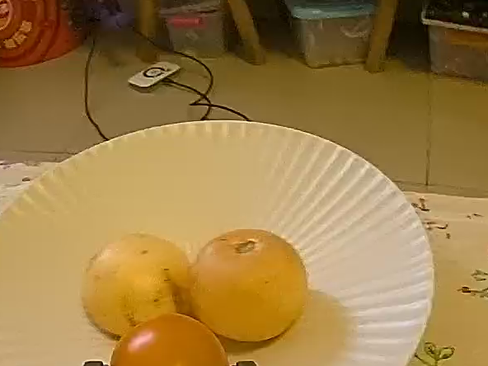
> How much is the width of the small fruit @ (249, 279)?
0.049 m.
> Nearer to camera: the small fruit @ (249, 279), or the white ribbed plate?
The small fruit.
